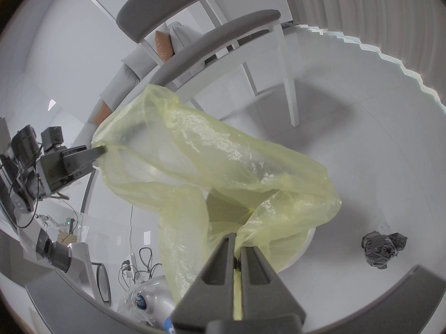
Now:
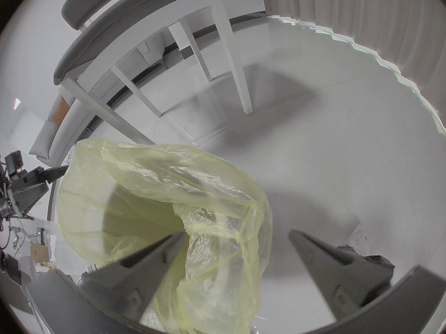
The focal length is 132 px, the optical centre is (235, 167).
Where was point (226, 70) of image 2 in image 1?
[270, 85]
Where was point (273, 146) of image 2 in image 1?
[317, 154]
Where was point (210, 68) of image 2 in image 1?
[252, 82]
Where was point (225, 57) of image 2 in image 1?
[264, 71]
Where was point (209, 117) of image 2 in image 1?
[260, 128]
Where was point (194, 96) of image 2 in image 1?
[243, 109]
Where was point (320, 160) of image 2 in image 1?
[354, 166]
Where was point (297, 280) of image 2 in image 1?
[336, 261]
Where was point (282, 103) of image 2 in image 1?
[322, 118]
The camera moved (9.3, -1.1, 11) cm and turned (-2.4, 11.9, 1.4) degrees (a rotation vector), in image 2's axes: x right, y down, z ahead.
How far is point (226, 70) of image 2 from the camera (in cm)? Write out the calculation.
Match in image 1: (270, 85)
Lens distortion: too large to triangulate
Depth by eye ≈ 64.0 cm
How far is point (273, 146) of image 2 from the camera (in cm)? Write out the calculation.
Match in image 1: (317, 154)
Lens distortion: too large to triangulate
Depth by eye ≈ 38.7 cm
